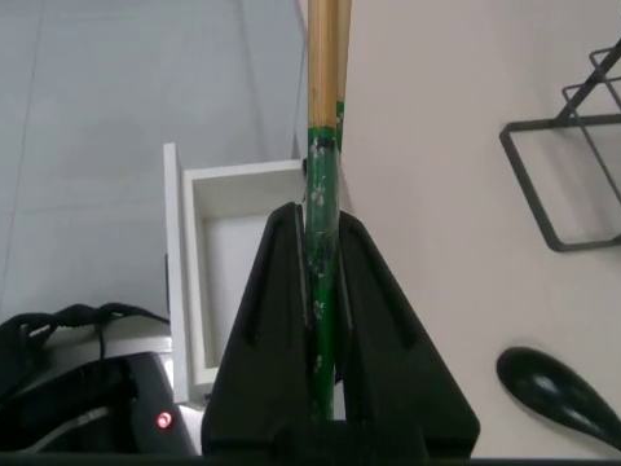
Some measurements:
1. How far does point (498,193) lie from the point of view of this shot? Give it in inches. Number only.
14.9
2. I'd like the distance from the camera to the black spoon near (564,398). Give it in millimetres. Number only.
282
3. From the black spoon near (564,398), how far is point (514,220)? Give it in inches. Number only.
5.8
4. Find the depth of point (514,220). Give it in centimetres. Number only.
36.9
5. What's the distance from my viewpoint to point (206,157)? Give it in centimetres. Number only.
121.4
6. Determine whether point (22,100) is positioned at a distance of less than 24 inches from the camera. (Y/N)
N.
